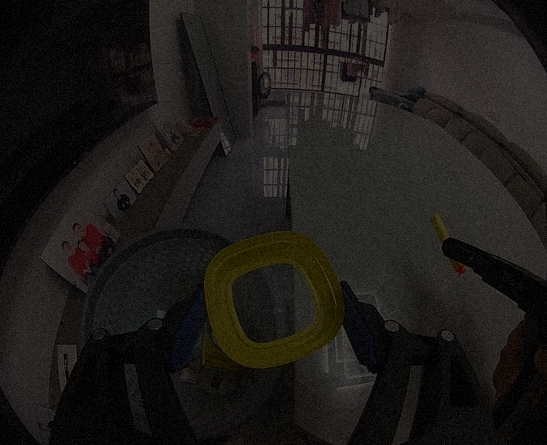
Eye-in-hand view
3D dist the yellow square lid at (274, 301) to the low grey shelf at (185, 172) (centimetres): 103.0
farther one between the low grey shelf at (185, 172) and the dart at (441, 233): low grey shelf
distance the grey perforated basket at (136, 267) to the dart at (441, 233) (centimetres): 39.5
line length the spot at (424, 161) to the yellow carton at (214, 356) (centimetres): 61.6
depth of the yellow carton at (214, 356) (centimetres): 28.3
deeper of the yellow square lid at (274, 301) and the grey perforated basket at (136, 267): grey perforated basket
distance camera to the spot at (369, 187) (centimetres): 30.8
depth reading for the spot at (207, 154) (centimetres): 138.8
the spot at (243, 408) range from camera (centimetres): 12.9
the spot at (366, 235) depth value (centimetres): 23.8
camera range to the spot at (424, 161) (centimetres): 40.6
